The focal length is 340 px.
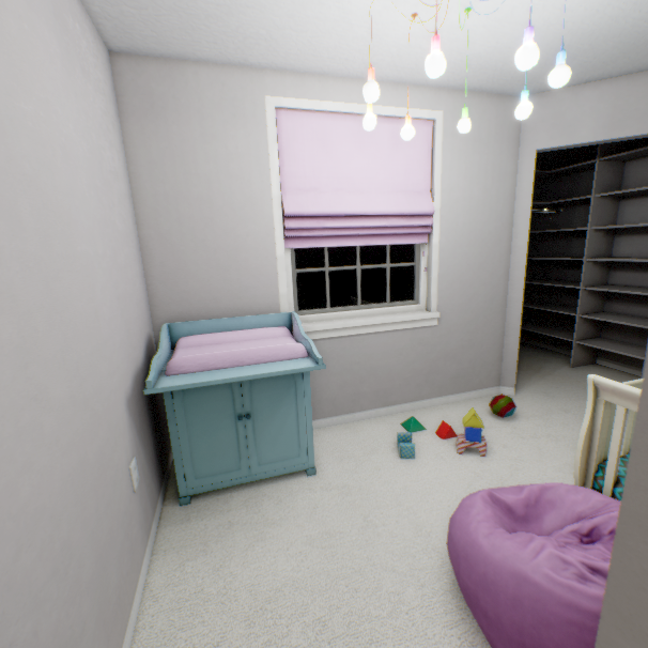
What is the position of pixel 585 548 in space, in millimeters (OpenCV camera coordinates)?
(929, 795, 1189)

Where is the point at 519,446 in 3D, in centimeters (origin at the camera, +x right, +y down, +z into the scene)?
(137, 86, 237)

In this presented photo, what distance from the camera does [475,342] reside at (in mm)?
3019

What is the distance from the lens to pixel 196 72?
6.72 ft

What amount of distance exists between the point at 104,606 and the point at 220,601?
491mm

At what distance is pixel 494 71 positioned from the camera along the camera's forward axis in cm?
226

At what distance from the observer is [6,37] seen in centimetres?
91

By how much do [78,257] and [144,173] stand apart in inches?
44.2

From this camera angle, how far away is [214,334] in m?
2.17

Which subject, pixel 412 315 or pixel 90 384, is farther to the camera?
pixel 412 315

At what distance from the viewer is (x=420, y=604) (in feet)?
4.44

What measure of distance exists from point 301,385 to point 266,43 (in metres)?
1.91

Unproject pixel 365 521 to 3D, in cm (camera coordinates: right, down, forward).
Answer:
(22, 104, 179)

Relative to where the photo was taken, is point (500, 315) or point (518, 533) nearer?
point (518, 533)

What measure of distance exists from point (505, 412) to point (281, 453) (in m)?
1.80

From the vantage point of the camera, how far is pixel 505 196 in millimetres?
2811

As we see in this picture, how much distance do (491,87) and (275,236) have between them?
192 cm

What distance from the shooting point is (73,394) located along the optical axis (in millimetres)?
1044

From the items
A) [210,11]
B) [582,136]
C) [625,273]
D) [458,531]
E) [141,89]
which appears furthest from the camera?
[625,273]

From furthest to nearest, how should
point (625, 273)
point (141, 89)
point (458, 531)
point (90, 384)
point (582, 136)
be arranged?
point (625, 273) > point (582, 136) > point (141, 89) > point (458, 531) > point (90, 384)

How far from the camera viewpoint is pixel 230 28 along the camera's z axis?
1.75 metres

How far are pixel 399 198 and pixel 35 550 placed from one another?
2.61 metres

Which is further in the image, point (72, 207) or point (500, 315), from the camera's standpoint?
point (500, 315)
